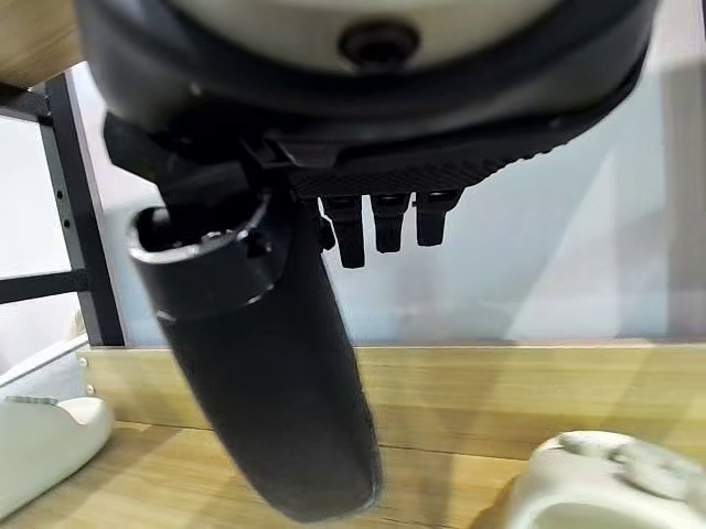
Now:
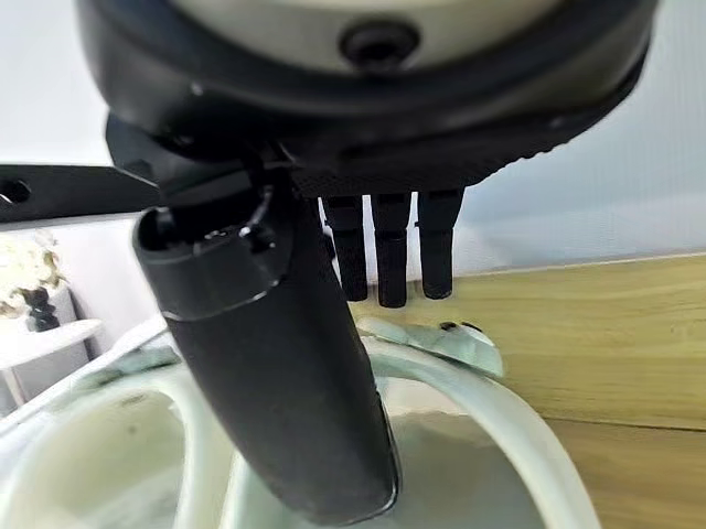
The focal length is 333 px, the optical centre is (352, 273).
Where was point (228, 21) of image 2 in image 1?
on the gripper
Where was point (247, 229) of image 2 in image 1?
on the gripper
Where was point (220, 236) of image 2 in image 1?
on the gripper
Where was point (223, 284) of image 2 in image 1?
on the gripper
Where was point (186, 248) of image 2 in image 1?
on the gripper
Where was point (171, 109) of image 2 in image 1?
on the gripper
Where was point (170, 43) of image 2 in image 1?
on the gripper
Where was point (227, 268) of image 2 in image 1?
on the gripper
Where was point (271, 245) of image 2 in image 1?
on the gripper
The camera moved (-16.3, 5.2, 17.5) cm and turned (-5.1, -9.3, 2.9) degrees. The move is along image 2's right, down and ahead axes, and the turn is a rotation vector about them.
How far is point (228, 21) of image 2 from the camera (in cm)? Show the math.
In image 1: it moves with the camera, so can't triangulate
Estimated depth ≈ 4.0 cm
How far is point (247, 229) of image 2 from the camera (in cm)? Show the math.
In image 1: it moves with the camera, so can't triangulate
Estimated depth ≈ 5.5 cm
